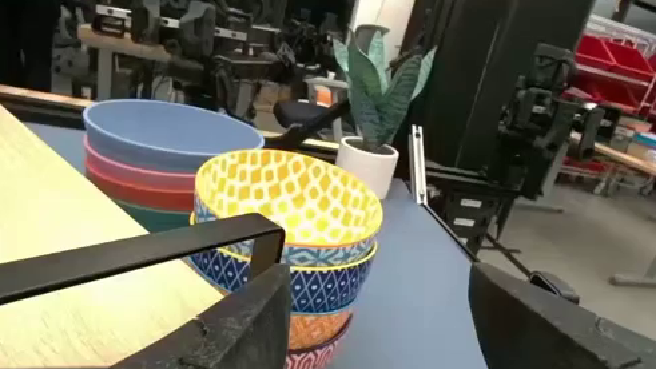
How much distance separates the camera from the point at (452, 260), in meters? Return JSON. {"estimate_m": 0.569}
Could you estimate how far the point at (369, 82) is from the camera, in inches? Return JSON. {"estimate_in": 25.9}
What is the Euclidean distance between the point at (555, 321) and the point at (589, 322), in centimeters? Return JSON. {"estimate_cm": 0.6}
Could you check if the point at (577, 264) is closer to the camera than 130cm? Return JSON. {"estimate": false}
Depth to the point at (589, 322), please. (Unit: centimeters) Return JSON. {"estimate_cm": 7.0}
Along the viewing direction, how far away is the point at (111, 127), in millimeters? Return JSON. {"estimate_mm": 399}
